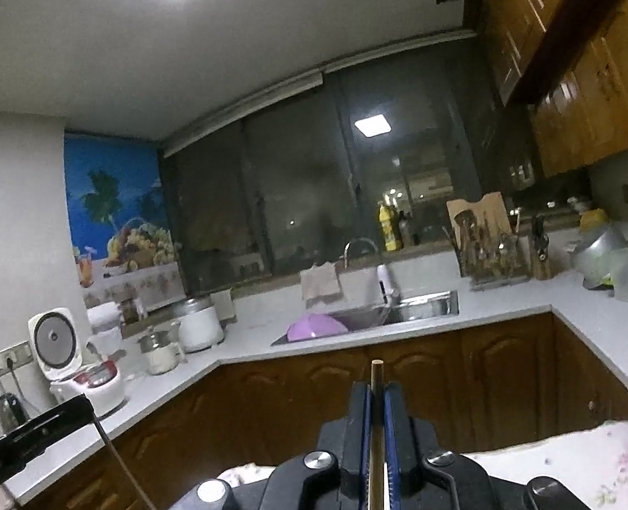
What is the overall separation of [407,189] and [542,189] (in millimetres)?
744

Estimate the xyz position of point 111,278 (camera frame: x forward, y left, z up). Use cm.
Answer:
(180.9, 121.6, -9.7)

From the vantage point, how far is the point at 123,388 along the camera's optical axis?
113.7 cm

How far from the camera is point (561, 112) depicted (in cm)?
104.5

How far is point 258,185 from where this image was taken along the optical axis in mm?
2200

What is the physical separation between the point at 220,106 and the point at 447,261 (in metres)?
1.770

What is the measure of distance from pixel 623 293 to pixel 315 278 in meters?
1.468

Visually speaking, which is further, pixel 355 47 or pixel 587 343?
pixel 355 47

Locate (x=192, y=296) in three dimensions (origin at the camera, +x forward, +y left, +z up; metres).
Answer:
(2.405, 0.892, -0.274)

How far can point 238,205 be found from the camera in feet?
7.420

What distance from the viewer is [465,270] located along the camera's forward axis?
4.695ft

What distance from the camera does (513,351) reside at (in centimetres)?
104.6

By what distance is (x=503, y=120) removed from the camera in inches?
62.82

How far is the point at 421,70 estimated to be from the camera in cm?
175.4

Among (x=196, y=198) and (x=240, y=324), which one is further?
(x=196, y=198)

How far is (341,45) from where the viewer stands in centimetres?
173.9

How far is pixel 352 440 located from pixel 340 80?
7.153 ft

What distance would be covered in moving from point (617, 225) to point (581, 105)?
2.348 feet

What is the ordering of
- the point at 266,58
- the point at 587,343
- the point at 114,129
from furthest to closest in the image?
the point at 114,129 > the point at 266,58 > the point at 587,343

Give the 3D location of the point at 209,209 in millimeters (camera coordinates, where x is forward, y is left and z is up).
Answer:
(2343, 733, 330)

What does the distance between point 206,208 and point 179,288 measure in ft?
1.943

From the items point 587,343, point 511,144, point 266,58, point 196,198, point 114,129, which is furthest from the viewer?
point 196,198

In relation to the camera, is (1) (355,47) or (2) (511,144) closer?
(2) (511,144)
